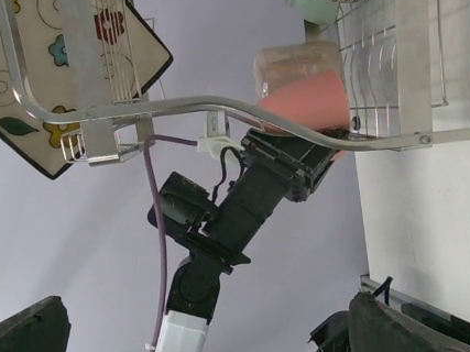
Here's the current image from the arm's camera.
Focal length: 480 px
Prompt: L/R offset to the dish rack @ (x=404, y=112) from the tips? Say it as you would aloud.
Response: right seventeen centimetres

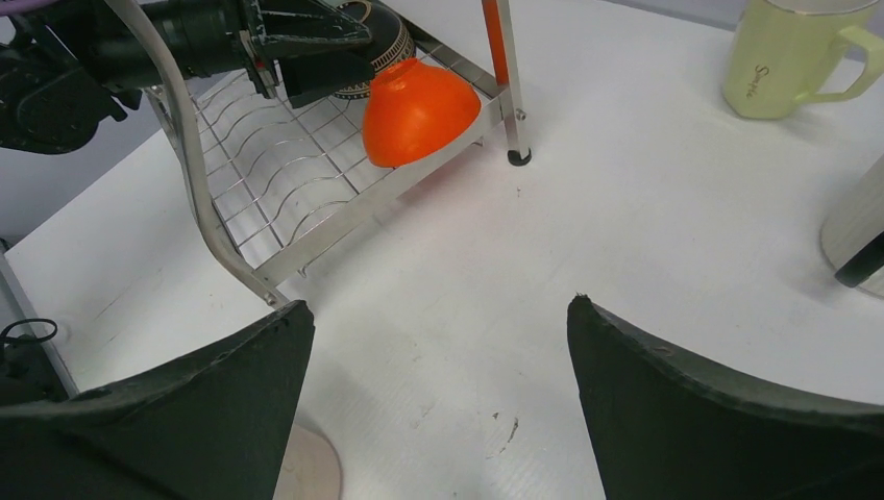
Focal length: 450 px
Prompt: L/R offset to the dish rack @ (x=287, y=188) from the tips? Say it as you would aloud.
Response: left fifteen centimetres

